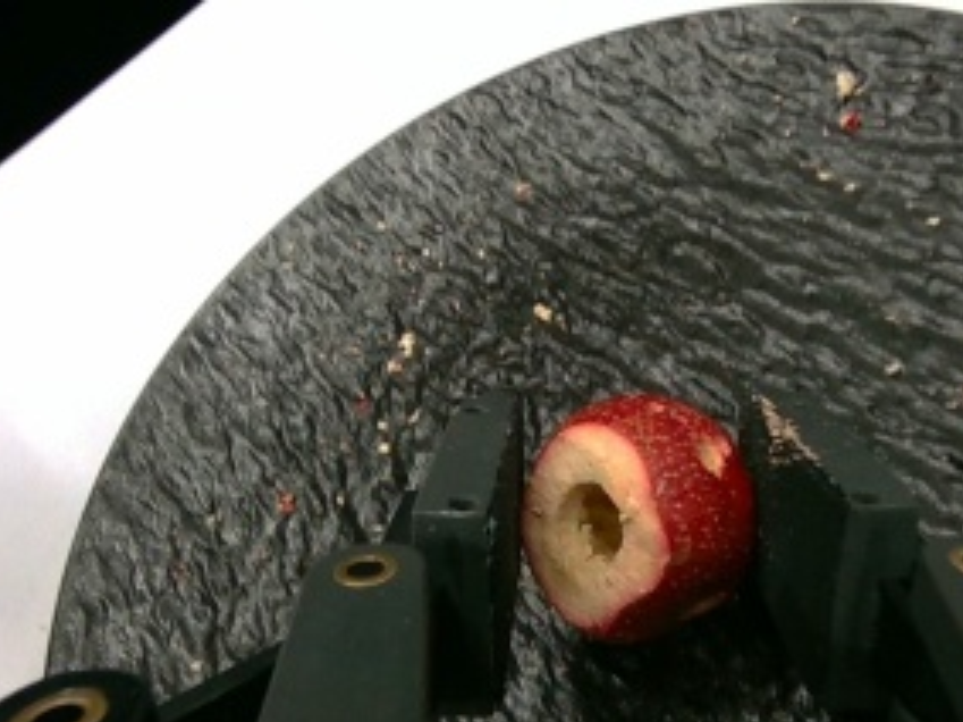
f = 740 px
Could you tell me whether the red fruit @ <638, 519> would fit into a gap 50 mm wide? yep
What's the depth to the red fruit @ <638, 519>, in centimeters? 8.4 cm
